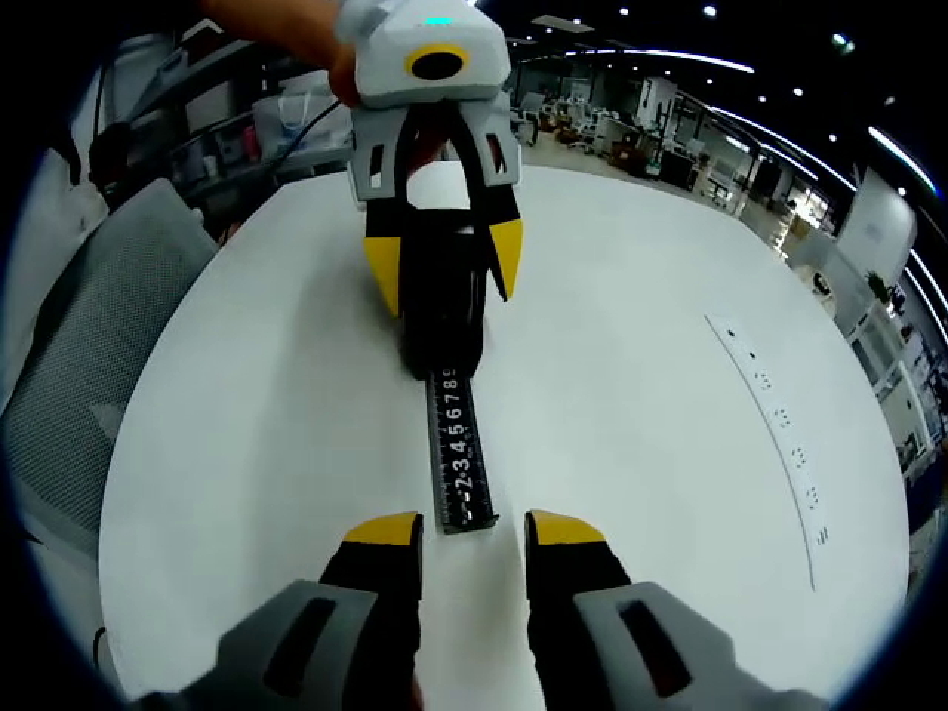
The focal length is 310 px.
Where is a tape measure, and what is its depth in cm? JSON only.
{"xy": [462, 492], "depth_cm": 13.7}
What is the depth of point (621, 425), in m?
0.178
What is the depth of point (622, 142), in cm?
343.4
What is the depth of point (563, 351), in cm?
21.2
